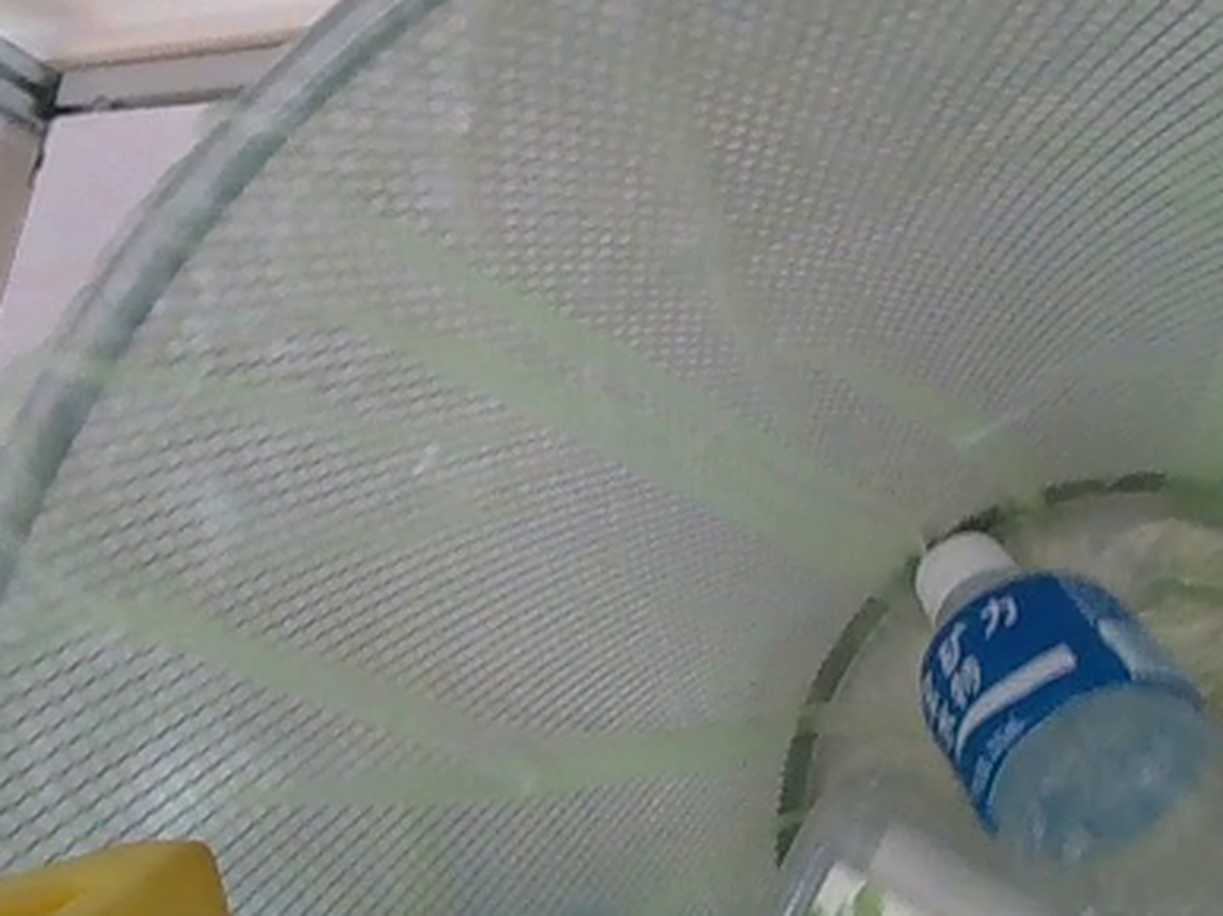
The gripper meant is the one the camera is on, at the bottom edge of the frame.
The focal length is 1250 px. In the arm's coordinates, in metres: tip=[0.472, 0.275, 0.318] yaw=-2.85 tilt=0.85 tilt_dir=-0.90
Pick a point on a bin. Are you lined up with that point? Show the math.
Bin: pixel (507, 339)
Spot straight below the gripper: (1101, 874)
Gap right in the image ≈ -0.070 m
Gap up in the image ≈ 0.086 m
Image right, in the arm's axes = (cos(yaw), sin(yaw)) = (cos(-2.85), sin(-2.85)) = (-0.958, -0.287)
Image up, in the arm's axes = (-sin(yaw), cos(yaw)) = (0.287, -0.958)
Move = gap right × image right + gap up × image up = -0.070 × (-0.958, -0.287) + 0.086 × (0.287, -0.958) = (0.092, -0.062) m
New position = tip + move = (0.472, 0.275) + (0.092, -0.062) = (0.564, 0.213) m
Length of the move = √(0.092² + (-0.062)²) = 0.111 m
Lined up (within 0.02 m)? 0.111 ≥ 0.02, so no
